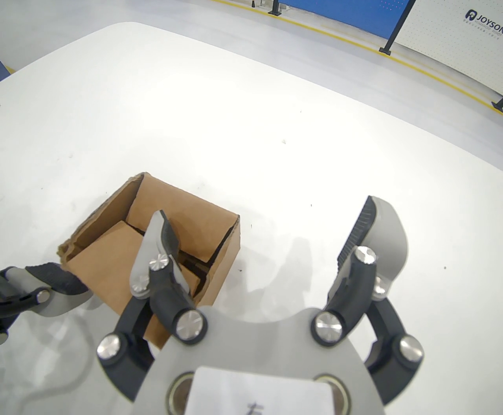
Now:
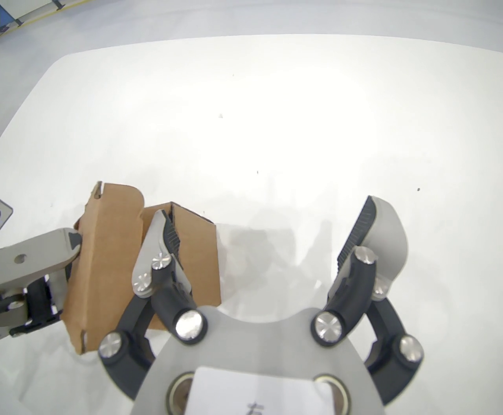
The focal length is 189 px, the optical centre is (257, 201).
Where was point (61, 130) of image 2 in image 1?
[109, 84]
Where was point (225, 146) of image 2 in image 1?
[283, 169]
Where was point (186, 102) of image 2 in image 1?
[252, 115]
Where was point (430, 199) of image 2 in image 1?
[452, 278]
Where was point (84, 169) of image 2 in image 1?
[125, 133]
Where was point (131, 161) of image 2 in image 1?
[182, 146]
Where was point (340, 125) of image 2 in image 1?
[387, 190]
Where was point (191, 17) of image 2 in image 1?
[239, 45]
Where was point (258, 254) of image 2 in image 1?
[301, 285]
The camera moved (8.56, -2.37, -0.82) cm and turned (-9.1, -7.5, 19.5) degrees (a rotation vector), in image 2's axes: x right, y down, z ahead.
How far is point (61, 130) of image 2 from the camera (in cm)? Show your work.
Match in image 1: (109, 84)
Lens distortion: too large to triangulate
Depth by eye ≈ 30.8 cm
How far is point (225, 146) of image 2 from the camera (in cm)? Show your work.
Match in image 1: (283, 169)
Lens distortion: small
Corrected for the turn = (283, 169) rotated by (9.1, 7.5, -19.5) degrees = (292, 125)
Shift in x = 292 - 225 = 67 px
Pixels from centre = 292 - 257 = 35 px
Depth = (focal length · move right - pixels from centre · move ahead) / shift = (189 · 8.56 - 35 · (-0.82)) / 67 = (1617.84 - (-28.7)) / 67 = 1646.54 / 67 = 24.6 cm
